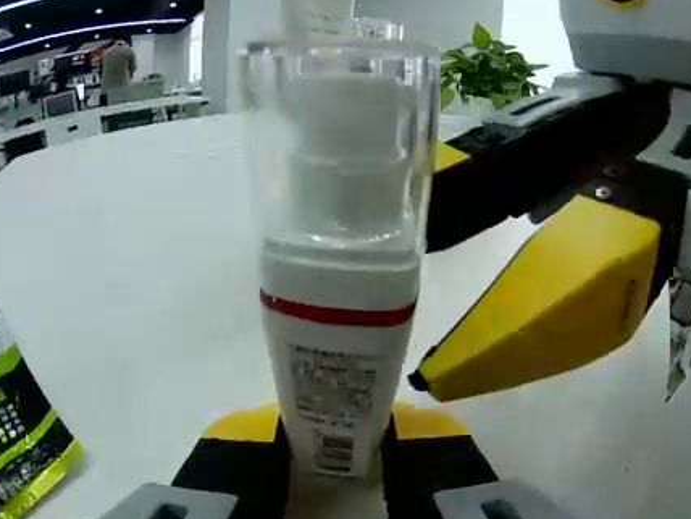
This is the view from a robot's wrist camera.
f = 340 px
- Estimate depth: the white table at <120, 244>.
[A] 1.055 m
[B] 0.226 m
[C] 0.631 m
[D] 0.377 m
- [B] 0.226 m
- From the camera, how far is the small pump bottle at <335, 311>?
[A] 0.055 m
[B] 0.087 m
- [A] 0.055 m
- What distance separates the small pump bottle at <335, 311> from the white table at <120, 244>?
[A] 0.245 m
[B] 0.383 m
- [A] 0.245 m
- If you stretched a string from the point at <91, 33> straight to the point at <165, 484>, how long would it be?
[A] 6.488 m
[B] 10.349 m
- [A] 6.488 m
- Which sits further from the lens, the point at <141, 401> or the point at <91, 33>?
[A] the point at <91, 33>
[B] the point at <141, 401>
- [A] the point at <91, 33>
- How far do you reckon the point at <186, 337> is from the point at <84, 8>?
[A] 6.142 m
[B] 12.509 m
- [A] 6.142 m
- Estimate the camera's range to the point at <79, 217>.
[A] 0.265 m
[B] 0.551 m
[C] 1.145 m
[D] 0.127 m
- [A] 0.265 m
